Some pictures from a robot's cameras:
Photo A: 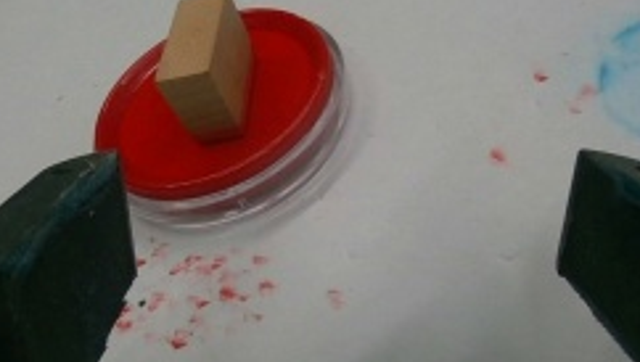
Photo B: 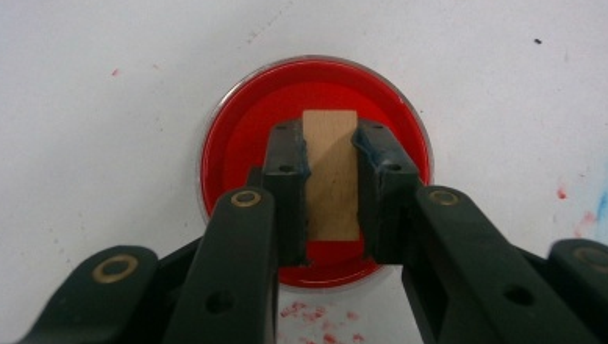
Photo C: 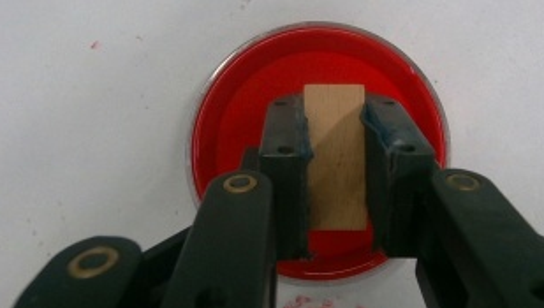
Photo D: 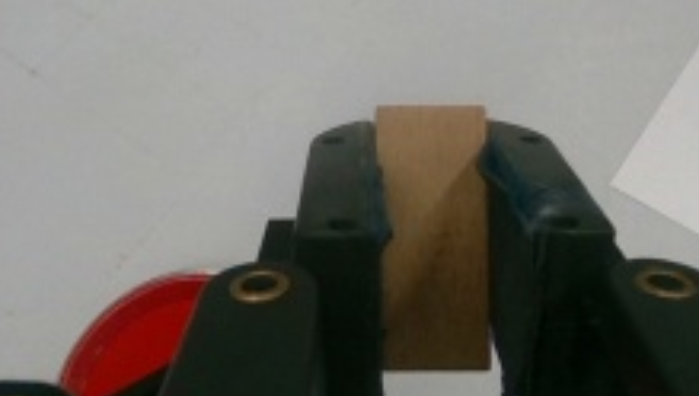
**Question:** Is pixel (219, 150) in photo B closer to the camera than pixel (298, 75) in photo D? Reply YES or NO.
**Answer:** YES

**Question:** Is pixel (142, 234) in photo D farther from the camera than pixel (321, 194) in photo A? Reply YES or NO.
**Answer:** YES

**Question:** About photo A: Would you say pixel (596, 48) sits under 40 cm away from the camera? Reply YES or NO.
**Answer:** YES

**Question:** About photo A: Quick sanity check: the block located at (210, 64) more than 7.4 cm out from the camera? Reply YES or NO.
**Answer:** YES

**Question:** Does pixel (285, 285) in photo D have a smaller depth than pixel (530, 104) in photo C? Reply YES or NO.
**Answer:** YES

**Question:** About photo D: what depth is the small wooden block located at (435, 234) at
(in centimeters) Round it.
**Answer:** 10

